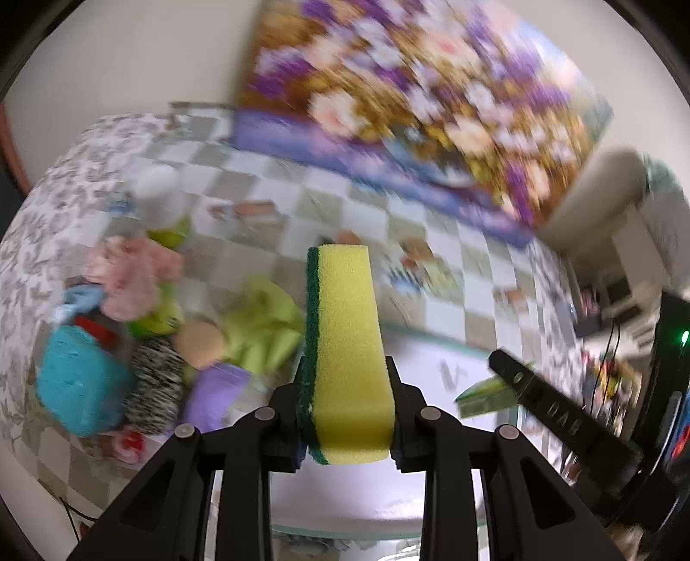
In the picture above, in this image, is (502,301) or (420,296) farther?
(502,301)

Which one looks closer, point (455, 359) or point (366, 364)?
point (366, 364)

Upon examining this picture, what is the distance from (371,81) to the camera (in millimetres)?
278

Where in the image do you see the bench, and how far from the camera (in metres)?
(336, 215), 0.356 metres

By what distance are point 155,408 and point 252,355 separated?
111mm

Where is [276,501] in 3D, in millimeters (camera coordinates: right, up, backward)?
(-66, -202, -197)

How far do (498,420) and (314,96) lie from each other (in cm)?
52.8

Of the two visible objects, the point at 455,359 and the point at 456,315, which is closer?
the point at 455,359

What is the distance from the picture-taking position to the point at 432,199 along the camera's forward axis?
41.1 cm

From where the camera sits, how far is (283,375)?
0.257 m

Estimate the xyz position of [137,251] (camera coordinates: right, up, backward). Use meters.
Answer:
(-0.207, 0.045, -0.204)

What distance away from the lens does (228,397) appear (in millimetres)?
210

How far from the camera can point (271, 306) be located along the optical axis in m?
0.270

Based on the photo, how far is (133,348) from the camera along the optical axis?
0.212 m

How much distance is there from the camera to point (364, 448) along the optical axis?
0.256ft

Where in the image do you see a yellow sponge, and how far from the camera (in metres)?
(345, 345), 0.090 metres

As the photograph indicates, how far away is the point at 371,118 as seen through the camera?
32.2cm

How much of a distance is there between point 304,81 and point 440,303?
37.3 centimetres

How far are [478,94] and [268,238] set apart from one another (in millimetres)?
370
